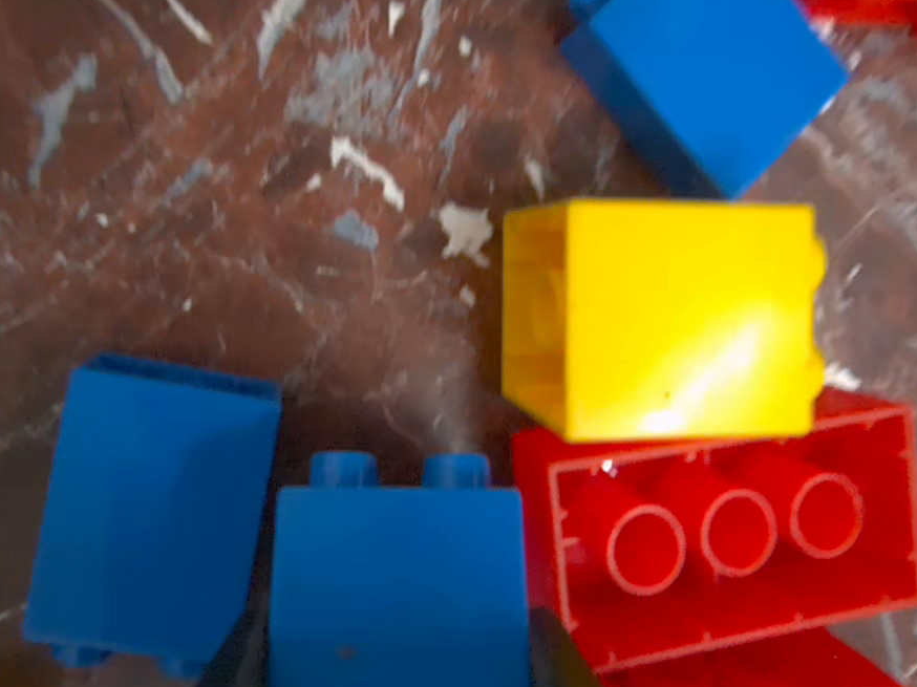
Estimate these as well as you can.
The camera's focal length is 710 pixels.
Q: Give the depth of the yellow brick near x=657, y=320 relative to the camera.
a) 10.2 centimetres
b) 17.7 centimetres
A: a
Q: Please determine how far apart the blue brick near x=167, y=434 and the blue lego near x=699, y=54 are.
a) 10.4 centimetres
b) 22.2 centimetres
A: a
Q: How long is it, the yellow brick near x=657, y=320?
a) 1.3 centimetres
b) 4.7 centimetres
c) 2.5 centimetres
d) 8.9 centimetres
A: b
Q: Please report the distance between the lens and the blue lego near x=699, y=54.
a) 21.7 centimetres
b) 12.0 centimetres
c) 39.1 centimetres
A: b
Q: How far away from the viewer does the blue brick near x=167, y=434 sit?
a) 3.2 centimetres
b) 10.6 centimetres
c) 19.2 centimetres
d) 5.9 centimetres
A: b
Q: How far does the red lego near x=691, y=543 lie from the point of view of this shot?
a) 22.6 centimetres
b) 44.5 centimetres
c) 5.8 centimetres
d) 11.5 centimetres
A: d
